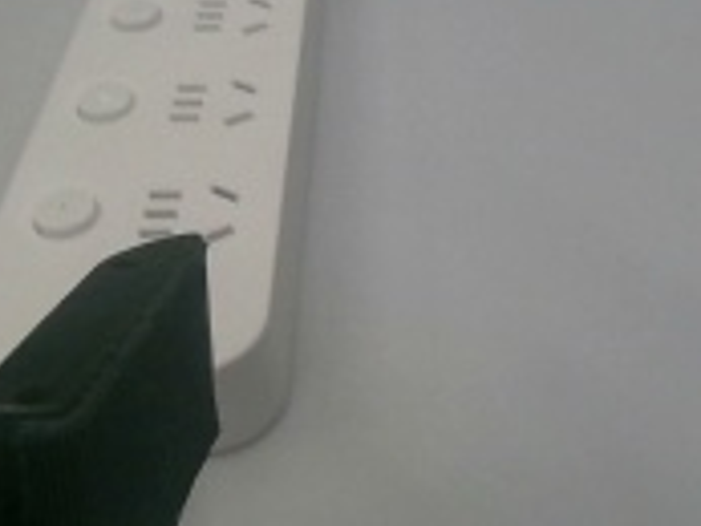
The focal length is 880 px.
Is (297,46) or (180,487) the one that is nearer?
(180,487)

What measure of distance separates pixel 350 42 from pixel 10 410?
0.869ft

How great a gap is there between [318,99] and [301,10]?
33mm

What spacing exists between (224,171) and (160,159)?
18 mm

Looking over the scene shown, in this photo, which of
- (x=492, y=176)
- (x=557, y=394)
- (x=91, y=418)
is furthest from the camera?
(x=492, y=176)

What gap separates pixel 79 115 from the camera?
0.238 meters

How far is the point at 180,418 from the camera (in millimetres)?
86

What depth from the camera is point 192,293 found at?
0.091 m

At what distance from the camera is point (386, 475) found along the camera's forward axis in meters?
0.201

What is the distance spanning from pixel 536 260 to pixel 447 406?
0.055 metres

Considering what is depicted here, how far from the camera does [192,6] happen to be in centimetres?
27.3

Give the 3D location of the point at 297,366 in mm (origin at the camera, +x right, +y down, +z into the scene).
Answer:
(-13, 25, 220)

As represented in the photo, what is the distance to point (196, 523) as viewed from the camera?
0.194 meters

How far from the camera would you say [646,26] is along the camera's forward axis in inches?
12.59

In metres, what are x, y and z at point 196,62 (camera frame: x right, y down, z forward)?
(-0.043, -0.057, 0.252)

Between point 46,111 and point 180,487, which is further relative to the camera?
point 46,111

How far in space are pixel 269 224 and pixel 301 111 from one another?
0.194ft

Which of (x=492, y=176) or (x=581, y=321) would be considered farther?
(x=492, y=176)

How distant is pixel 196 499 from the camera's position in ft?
0.649

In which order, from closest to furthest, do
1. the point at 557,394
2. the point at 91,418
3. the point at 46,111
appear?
1. the point at 91,418
2. the point at 557,394
3. the point at 46,111

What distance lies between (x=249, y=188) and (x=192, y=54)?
0.061 meters

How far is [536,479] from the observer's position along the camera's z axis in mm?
199

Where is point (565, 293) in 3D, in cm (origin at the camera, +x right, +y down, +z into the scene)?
(5.8, 0.8, 23.5)
